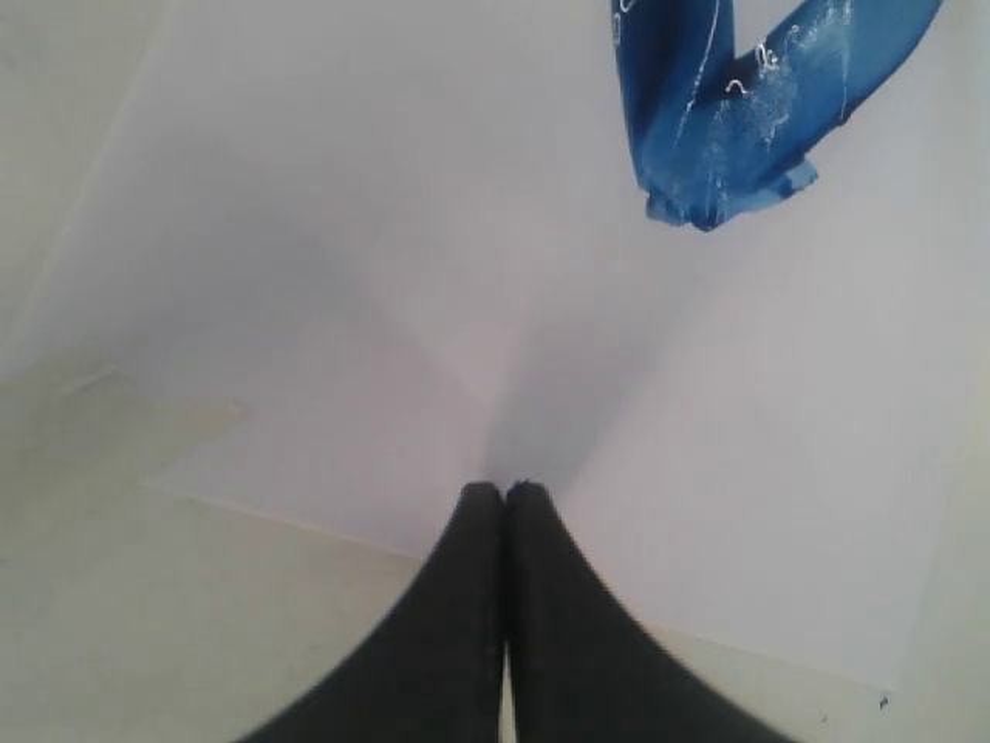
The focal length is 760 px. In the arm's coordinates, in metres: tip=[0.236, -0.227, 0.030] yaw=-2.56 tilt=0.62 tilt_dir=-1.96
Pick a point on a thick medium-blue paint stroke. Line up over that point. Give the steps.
Thick medium-blue paint stroke: pixel (723, 124)
Spot straight below the gripper: (470, 524)
Offset right in the picture: about 0.058 m
Offset up in the picture: about 0.074 m
Picture right, in the arm's axes = (cos(yaw), sin(yaw)) = (cos(-2.56), sin(-2.56)) = (-0.836, -0.549)
Picture up, in the arm's axes = (-sin(yaw), cos(yaw)) = (0.549, -0.836)
Move = offset right * picture right + offset up * picture up = 0.058 * (-0.836, -0.549) + 0.074 * (0.549, -0.836) = (-0.008, -0.094) m
New position = tip + move = (0.236, -0.227) + (-0.008, -0.094) = (0.228, -0.321) m
Length of the move = sqrt((-0.008)^2 + (-0.094)^2) = 0.094 m
Already lined up (within 0.02 m)? 0.094 >= 0.02, so no
